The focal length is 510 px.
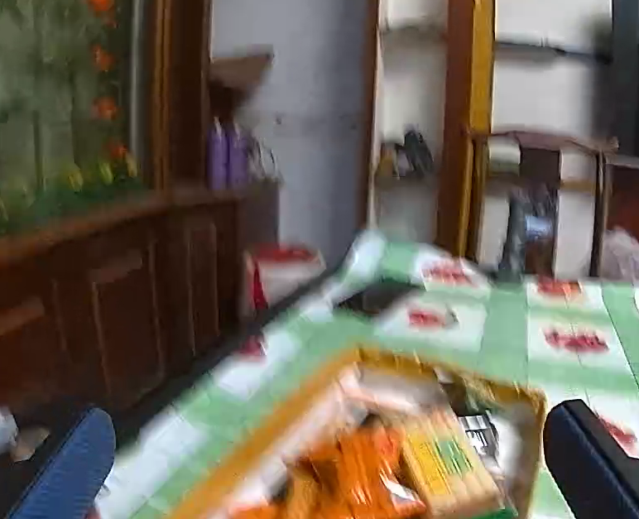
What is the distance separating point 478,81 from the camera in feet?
5.332

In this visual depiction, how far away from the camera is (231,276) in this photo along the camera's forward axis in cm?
175.4

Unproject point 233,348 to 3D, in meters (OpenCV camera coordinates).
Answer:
(-0.093, 0.097, 0.544)

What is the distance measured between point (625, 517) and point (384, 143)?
70.01 inches

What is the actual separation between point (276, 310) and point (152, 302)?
97.9cm

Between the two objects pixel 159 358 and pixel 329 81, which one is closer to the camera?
pixel 159 358

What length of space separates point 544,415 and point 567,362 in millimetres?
182

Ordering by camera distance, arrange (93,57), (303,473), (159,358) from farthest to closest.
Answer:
(159,358), (93,57), (303,473)

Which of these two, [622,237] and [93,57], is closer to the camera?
[93,57]

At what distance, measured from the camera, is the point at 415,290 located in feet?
2.463

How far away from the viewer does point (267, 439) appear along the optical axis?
13.85 inches

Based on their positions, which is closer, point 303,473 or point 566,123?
point 303,473

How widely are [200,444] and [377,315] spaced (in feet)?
1.085

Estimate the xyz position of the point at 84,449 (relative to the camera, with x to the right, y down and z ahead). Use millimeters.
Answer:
(-46, 37, 88)

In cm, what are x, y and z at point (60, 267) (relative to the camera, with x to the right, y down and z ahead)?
(-61.8, 2.0, 111.1)

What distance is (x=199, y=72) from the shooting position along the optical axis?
1.621m

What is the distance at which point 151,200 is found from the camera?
1455 millimetres

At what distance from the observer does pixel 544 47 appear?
1578 mm

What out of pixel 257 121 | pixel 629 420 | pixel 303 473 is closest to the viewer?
pixel 303 473

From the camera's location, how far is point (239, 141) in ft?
5.579

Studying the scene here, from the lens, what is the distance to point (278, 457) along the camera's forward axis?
0.361 metres

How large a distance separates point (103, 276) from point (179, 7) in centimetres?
96.3

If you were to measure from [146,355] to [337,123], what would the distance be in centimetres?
109.7
